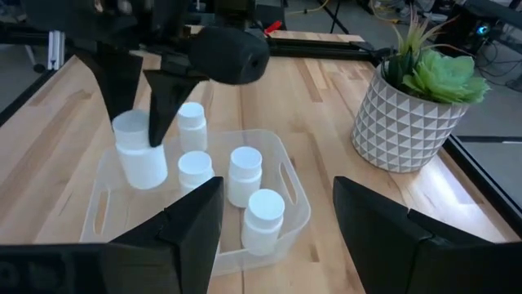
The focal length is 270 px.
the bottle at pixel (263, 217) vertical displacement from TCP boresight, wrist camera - Down by 9.4 cm.
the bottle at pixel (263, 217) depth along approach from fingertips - 11.2 cm.
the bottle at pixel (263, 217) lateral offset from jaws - Left by 0.7 cm.
